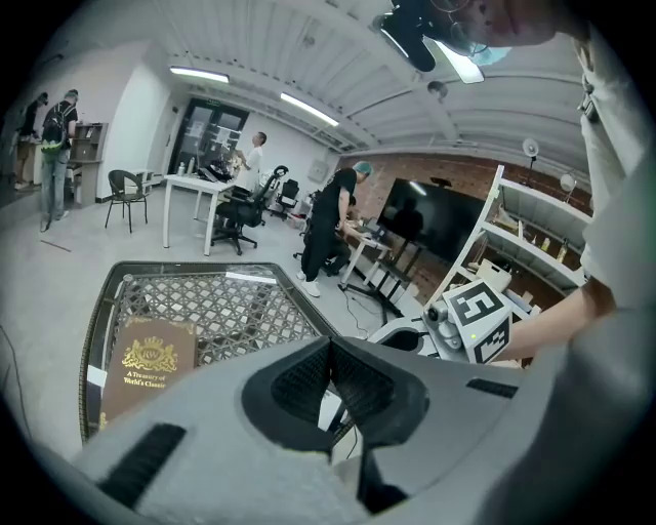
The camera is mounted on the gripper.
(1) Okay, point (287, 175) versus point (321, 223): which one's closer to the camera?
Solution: point (321, 223)
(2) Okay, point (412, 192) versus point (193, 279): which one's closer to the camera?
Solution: point (193, 279)
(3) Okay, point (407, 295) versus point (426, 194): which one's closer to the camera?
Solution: point (426, 194)
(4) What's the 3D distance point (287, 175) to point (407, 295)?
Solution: approx. 14.8 feet
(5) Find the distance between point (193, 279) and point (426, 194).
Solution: approx. 6.9 feet
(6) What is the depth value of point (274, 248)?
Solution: approx. 7.9 feet
